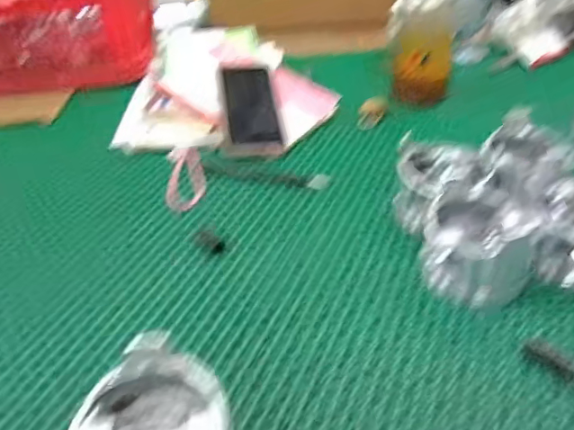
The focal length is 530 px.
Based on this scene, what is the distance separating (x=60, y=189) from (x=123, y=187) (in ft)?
0.260

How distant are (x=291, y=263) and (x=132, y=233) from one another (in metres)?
0.171

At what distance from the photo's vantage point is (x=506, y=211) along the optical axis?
17.95 inches

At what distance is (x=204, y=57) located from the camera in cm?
73.5

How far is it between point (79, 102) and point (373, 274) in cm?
54.5

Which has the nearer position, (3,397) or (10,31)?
(3,397)

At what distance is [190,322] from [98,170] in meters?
0.292

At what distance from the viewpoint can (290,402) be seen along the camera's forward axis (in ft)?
1.218

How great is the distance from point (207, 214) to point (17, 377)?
22.9 centimetres

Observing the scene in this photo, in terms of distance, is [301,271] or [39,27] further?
[39,27]

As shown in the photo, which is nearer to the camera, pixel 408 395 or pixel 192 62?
pixel 408 395

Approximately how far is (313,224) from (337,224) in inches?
0.96

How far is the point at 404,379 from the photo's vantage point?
382 millimetres

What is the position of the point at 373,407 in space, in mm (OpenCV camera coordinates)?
(59, 132, 364)

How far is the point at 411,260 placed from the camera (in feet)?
1.585

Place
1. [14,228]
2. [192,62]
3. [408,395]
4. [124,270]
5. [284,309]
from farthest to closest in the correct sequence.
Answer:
[192,62] → [14,228] → [124,270] → [284,309] → [408,395]

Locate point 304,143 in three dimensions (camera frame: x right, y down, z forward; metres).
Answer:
(0.021, -0.086, 0.639)

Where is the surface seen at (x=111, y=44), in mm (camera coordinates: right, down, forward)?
(-262, -254, 795)

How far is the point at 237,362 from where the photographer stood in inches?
15.78

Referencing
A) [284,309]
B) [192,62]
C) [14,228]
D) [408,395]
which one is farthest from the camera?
[192,62]

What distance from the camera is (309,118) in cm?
66.6

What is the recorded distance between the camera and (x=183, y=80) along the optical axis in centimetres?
69.8

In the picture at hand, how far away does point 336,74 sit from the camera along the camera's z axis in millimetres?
781
